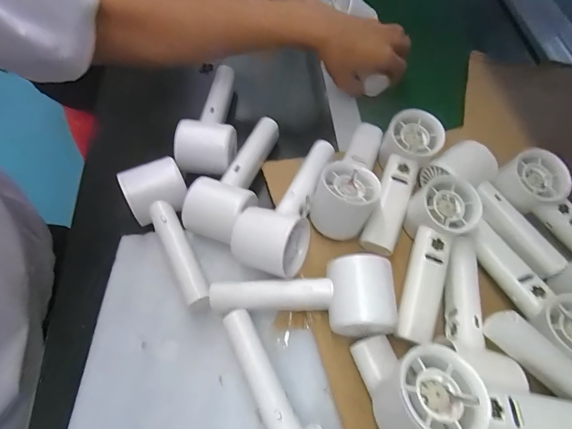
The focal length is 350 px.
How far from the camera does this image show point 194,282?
31.2 cm

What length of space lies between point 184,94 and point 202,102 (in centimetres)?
2.9

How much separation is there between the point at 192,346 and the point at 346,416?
5.68 inches

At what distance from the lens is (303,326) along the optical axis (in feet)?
1.050

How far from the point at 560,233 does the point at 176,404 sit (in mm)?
402

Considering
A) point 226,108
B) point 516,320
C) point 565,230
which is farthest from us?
point 226,108

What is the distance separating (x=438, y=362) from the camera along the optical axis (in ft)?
0.783

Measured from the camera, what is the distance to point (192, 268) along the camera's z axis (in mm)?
319

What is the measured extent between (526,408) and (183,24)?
1.426ft

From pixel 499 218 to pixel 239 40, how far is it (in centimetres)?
33.2

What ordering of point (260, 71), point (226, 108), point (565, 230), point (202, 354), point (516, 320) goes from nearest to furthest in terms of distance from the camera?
1. point (516, 320)
2. point (202, 354)
3. point (565, 230)
4. point (260, 71)
5. point (226, 108)

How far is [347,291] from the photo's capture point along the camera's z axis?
0.289 metres

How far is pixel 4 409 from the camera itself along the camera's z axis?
0.990 ft

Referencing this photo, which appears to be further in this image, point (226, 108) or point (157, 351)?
point (226, 108)

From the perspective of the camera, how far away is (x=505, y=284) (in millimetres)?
327

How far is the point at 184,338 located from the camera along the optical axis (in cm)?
32.1

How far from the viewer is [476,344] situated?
11.26 inches

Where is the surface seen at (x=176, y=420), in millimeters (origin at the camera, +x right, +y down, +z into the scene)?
(-89, 167, 286)

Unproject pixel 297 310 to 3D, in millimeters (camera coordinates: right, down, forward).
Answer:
(10, 88, 322)

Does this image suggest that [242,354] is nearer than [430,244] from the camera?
Yes

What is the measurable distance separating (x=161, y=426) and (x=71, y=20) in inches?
13.36

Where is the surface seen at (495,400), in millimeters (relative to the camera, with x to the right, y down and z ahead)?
(138, 123, 233)

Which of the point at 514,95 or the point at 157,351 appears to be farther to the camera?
the point at 514,95
